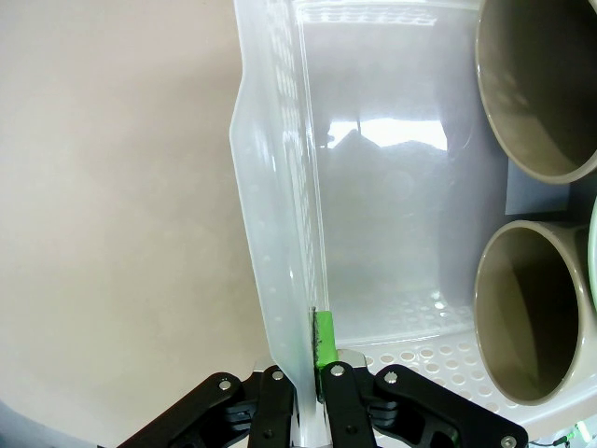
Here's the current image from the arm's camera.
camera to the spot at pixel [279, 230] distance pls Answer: 8.4 centimetres
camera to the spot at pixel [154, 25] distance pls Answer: 13.5 centimetres
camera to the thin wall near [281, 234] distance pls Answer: 8.5 centimetres
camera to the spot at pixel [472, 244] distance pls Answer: 16.7 centimetres
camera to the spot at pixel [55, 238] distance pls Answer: 17.9 centimetres
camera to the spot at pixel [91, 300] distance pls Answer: 19.3 centimetres
